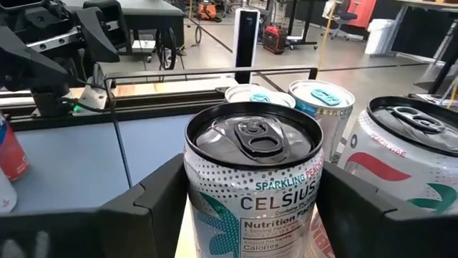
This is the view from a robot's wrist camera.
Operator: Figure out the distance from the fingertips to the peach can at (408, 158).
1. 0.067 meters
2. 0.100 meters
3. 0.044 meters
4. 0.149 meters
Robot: 1. 0.067 meters
